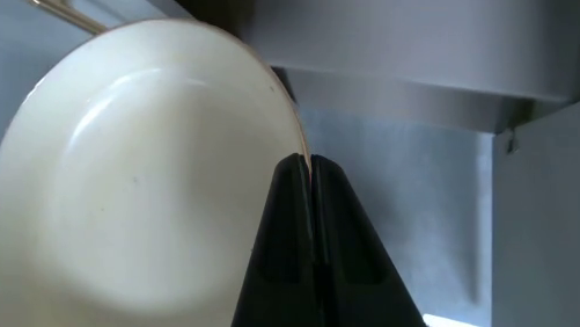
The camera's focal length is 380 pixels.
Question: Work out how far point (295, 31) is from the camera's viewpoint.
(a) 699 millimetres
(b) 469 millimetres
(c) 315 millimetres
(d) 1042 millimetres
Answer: (b) 469 millimetres

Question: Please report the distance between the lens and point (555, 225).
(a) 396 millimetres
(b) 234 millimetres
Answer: (a) 396 millimetres

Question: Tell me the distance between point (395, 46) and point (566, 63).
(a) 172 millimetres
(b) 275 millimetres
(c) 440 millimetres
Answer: (a) 172 millimetres

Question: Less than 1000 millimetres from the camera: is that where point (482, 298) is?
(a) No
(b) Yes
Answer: (b) Yes

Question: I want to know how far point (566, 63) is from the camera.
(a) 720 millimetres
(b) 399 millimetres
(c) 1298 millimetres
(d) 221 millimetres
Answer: (b) 399 millimetres

